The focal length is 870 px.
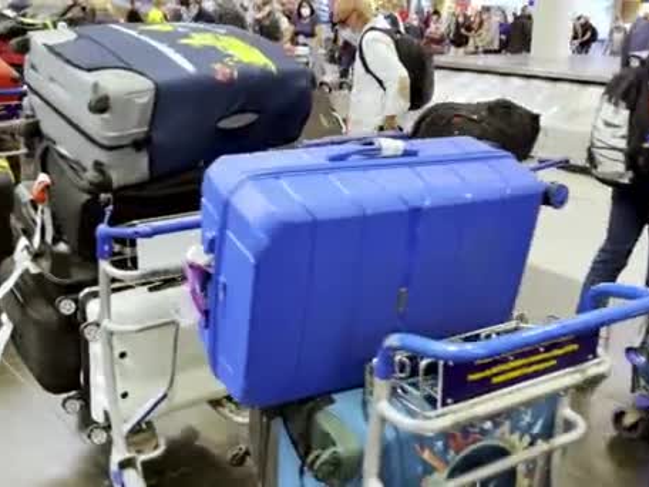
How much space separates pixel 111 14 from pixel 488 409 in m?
5.89

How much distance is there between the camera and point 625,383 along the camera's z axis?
328 cm

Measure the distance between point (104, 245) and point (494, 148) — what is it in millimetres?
942

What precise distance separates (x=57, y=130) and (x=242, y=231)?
126cm

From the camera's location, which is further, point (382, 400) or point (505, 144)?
point (505, 144)

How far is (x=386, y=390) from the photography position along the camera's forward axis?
4.43 feet

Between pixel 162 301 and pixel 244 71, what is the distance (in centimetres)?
63

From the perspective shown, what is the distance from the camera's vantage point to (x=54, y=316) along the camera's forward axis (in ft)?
7.96

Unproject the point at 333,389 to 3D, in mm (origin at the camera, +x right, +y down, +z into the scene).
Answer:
(17, 270, 1599)

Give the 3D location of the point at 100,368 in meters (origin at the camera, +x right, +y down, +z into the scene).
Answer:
(-0.60, 0.34, 2.36)

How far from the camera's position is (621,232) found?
10.2 feet

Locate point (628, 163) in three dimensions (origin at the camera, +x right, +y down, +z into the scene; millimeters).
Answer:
(1044, -276, 2931)

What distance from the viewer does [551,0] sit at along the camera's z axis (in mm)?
12049

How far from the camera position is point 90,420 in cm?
288

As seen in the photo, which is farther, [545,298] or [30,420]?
[545,298]

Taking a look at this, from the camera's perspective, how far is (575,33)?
58.8 ft

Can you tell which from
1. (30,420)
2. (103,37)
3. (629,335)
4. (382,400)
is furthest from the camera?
(629,335)

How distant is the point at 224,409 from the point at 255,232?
1.09 m

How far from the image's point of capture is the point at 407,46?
12.2 feet

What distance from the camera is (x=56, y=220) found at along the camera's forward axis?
245cm

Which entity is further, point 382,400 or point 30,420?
point 30,420

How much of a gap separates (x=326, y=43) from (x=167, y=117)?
13.3 meters

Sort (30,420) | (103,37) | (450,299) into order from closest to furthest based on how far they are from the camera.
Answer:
1. (450,299)
2. (103,37)
3. (30,420)
